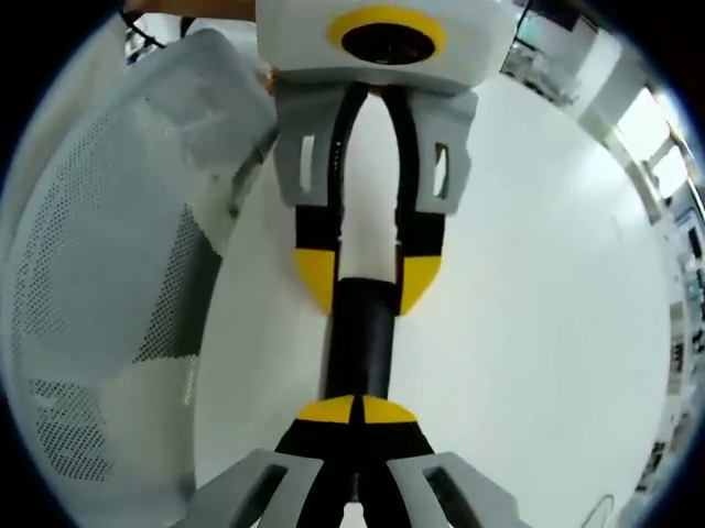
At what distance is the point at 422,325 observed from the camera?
0.506ft

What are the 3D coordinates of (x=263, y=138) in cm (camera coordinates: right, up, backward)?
(-9.6, 15.3, -20.5)

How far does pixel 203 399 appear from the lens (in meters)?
0.128

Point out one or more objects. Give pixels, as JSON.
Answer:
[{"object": "white mesh chair", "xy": [100, 285]}]

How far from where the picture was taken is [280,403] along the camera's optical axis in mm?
134

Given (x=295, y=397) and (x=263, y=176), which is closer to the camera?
(x=295, y=397)

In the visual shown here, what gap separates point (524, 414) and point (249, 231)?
0.278 metres

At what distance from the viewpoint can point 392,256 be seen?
165 millimetres

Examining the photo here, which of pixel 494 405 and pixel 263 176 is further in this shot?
pixel 263 176

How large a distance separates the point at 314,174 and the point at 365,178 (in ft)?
0.330

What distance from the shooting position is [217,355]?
5.47 inches

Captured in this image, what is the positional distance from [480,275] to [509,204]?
96 mm

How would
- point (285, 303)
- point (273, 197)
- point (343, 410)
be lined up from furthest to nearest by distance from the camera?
point (273, 197) > point (285, 303) > point (343, 410)

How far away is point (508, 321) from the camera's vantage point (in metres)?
0.157

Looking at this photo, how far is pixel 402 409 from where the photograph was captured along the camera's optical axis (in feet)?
0.294

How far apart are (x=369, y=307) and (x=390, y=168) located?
0.129 meters

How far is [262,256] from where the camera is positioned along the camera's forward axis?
0.527ft

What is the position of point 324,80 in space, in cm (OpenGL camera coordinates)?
(-1.1, 7.9, -6.7)
